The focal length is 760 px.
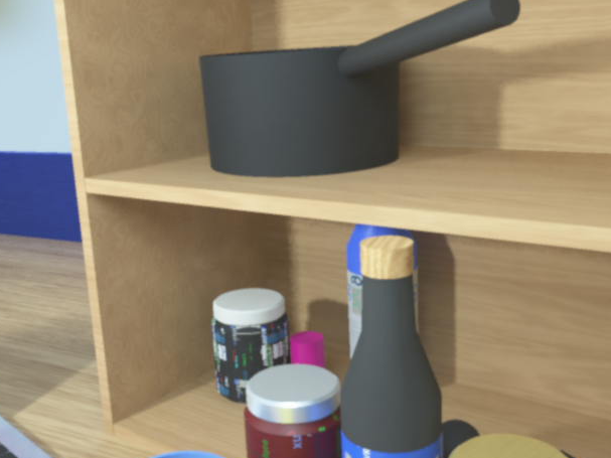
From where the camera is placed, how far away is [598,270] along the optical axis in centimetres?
65.0

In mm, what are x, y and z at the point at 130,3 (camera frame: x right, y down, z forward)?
(-154, -199, 661)

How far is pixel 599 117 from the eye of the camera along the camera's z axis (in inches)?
24.48

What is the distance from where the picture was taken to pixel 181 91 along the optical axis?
2.375ft

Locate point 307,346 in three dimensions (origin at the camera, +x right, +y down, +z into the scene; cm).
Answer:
(0.1, 10.9, 71.2)

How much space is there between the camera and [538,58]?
638mm

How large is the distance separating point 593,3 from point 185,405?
19.59 inches

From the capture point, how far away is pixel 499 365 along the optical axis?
0.723 m

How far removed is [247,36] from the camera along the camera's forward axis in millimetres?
794

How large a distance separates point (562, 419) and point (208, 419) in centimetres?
31.2

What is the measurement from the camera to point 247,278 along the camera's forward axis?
2.742 feet

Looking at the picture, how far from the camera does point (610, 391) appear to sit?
2.192 feet

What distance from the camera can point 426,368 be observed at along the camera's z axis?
44.6cm

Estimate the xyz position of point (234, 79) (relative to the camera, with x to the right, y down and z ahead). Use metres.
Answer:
(-0.056, -0.116, 0.588)
